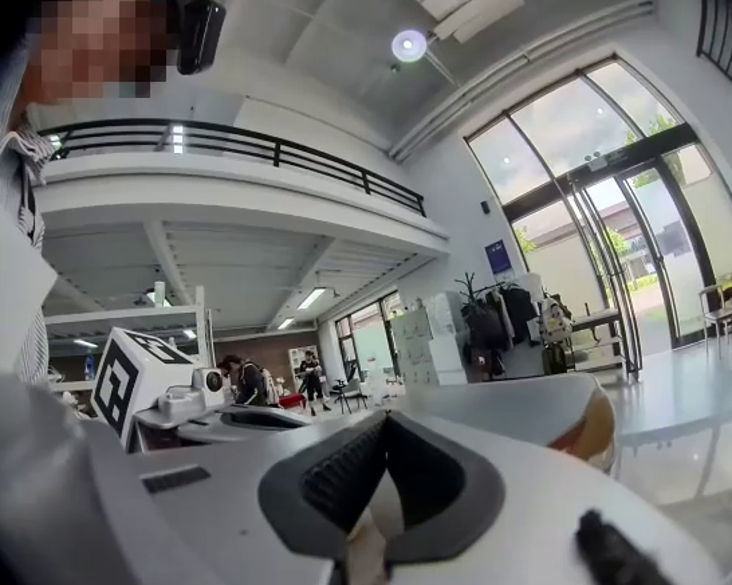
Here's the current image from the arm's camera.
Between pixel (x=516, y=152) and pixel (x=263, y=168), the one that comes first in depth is pixel (x=263, y=168).
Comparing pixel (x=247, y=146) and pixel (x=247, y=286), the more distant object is pixel (x=247, y=286).
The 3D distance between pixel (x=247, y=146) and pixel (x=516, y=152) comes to 4.02 meters.
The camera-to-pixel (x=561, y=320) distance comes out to 1.73 meters.
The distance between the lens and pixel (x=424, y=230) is 3.10 meters.
